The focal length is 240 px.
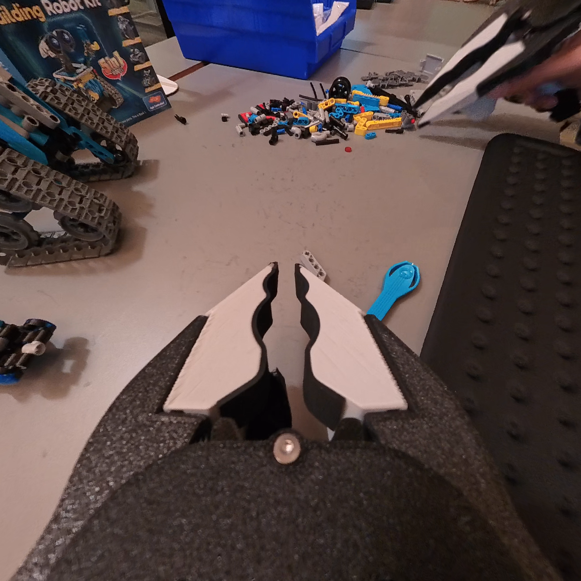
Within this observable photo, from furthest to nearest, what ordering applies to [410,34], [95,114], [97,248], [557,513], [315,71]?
[410,34], [315,71], [95,114], [97,248], [557,513]

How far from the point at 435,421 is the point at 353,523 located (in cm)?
3.3

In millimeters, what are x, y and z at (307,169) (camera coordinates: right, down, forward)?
(21, -144, 291)

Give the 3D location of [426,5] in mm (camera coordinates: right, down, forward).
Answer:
(388, -810, 693)

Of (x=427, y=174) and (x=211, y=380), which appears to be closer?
(x=211, y=380)

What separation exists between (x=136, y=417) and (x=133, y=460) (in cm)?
1.0

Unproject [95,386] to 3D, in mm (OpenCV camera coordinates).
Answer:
(-132, 65, 165)

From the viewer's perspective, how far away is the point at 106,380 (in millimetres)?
166

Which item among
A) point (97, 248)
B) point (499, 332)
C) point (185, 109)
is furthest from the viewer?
point (185, 109)

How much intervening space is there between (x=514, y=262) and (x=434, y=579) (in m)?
0.230

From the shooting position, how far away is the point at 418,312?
0.192m

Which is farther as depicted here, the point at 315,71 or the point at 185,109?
the point at 315,71

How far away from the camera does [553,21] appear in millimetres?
216

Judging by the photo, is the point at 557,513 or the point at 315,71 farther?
the point at 315,71

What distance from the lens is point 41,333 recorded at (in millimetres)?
157

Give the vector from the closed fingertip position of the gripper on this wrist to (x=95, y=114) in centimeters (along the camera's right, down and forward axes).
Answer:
(-19.7, -16.3, 9.3)

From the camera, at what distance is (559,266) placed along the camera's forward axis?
0.190 m

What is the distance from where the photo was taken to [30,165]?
0.579 feet

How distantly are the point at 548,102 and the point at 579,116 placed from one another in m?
0.126

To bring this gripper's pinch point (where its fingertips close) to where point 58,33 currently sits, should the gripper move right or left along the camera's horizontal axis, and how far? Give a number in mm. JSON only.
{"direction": "left", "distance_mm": 250}

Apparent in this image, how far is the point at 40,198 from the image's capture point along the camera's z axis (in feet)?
0.564

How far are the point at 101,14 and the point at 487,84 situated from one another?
436 millimetres

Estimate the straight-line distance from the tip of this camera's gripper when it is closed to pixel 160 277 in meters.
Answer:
0.127

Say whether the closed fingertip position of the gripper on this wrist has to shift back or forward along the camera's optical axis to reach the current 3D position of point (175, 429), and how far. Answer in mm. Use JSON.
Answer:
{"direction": "back", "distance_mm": 94}

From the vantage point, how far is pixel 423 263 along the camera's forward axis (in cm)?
21.8

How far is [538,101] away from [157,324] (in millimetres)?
468

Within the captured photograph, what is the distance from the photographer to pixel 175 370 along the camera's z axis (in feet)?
0.238
